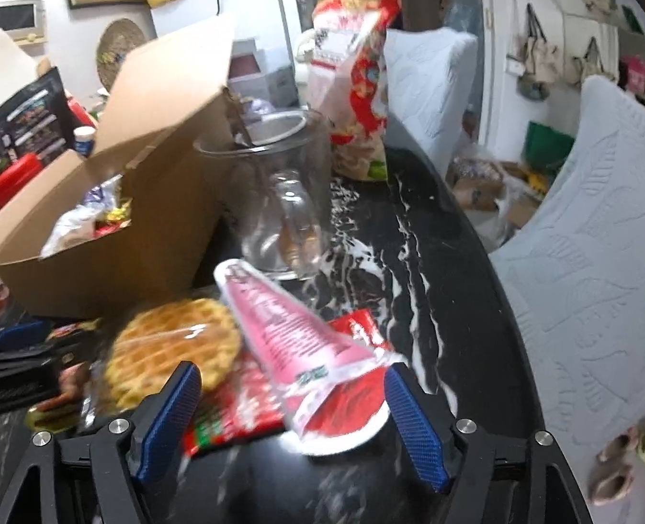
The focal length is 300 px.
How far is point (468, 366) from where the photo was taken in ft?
0.52

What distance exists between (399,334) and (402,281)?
46 mm

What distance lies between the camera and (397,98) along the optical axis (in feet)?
2.04

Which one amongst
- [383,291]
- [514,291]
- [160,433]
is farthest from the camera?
[514,291]

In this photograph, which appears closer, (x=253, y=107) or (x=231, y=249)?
(x=231, y=249)

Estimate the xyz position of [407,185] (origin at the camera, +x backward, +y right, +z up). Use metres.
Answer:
(-0.313, 0.095, 0.085)

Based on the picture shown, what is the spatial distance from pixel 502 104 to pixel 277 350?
1.99 m

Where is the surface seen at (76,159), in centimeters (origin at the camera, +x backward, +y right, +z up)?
(-29.9, -35.0, 16.1)

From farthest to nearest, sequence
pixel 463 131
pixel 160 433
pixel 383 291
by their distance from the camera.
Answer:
pixel 463 131 > pixel 383 291 > pixel 160 433

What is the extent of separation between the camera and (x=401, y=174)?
13.12 inches

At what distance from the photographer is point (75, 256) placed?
0.475 feet

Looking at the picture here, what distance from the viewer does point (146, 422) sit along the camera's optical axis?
63mm

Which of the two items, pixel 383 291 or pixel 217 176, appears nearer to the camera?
pixel 217 176

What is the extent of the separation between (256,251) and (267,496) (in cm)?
15.5

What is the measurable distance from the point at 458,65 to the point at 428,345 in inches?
18.48

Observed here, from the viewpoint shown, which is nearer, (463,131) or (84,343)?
(84,343)

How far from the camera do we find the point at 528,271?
0.43 m

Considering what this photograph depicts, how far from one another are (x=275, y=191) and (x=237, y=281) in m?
0.07

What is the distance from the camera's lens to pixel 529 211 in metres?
1.14

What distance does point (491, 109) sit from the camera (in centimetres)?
144.2

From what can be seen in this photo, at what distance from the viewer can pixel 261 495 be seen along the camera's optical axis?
4.40 inches

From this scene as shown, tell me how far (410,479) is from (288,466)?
6.4cm

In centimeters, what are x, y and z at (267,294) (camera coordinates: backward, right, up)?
(-19.0, -3.6, -2.1)
